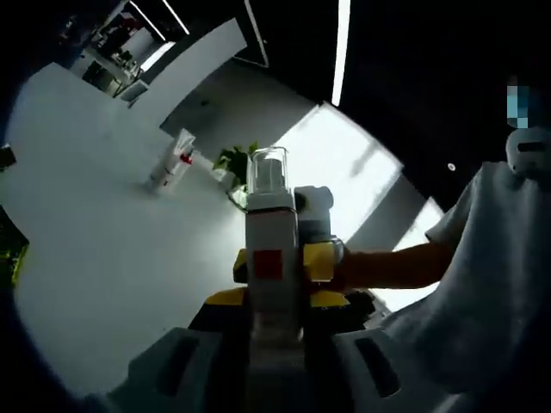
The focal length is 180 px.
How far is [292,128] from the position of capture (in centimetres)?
269.7

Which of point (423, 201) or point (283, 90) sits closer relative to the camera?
point (423, 201)

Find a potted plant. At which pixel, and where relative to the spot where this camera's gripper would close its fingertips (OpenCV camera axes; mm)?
(232, 163), offset (-302, -332, 1034)

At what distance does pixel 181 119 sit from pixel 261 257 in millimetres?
3821

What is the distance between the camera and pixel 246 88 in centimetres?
288.0

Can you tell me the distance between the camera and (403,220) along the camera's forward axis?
2.330m

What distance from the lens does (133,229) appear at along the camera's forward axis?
252 millimetres

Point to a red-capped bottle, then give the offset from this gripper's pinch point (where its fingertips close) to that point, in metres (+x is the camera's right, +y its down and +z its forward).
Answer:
(184,163), offset (-0.251, -0.168, 0.312)

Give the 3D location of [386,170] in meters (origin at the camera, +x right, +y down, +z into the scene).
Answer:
(1.694, -0.561, 2.474)

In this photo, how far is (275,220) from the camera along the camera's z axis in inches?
3.70

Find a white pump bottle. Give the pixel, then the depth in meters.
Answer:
(270, 249), 0.091 meters

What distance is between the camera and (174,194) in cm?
51.7

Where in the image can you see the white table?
(104, 224)

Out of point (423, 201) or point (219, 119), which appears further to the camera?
point (219, 119)

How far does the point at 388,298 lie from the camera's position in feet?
6.779

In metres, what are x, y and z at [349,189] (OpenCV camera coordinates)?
(1.020, -0.245, 2.520)

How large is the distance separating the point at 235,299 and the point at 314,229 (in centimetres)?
14.3

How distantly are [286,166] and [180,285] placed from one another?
279 millimetres

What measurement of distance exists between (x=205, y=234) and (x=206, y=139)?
283.5cm

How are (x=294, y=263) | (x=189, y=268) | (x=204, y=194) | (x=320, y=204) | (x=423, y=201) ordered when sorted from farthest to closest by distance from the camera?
(x=423, y=201) > (x=204, y=194) > (x=189, y=268) > (x=320, y=204) > (x=294, y=263)

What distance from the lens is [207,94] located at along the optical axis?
2.936 m
